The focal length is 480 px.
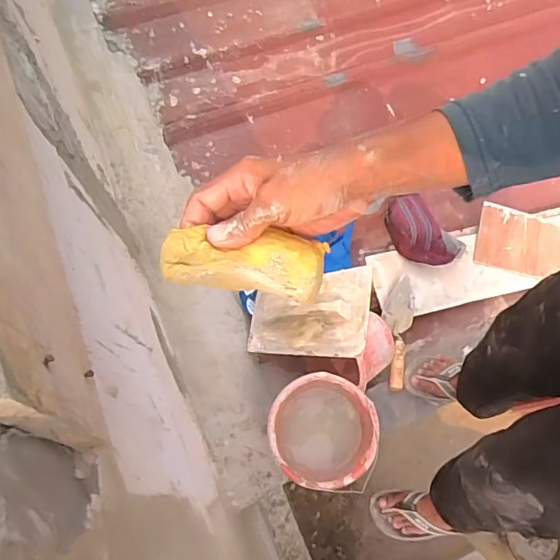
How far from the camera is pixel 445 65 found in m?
1.64

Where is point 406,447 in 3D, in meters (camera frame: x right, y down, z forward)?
(0.534, 0.710, 2.052)

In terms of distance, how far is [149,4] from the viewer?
1650mm

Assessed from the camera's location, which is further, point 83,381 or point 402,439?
point 402,439

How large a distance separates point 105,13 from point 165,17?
199 mm

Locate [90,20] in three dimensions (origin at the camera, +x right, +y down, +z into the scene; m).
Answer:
(-0.606, -0.829, 1.549)

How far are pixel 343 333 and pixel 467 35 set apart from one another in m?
1.23

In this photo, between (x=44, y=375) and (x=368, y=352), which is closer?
(x=44, y=375)

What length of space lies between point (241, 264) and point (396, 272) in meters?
1.06

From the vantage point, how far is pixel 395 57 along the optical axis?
1.63m

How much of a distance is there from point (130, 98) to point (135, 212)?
413 millimetres

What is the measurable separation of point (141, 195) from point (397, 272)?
2.443 feet

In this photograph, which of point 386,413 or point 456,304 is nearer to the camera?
point 386,413

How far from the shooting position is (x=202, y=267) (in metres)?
0.35

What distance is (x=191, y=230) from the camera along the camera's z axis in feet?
1.17

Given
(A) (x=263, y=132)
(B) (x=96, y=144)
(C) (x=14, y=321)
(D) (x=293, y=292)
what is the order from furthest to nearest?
1. (A) (x=263, y=132)
2. (B) (x=96, y=144)
3. (D) (x=293, y=292)
4. (C) (x=14, y=321)

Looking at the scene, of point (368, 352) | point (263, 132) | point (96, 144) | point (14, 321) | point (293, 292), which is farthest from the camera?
point (263, 132)

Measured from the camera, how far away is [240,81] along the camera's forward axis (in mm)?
1600

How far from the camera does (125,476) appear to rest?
1.492 feet

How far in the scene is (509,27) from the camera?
170.7 centimetres

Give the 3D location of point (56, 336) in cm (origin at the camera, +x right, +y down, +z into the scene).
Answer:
(-16.0, 4.0, 34.7)

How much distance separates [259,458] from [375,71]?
1245 mm

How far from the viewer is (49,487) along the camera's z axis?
0.954 feet
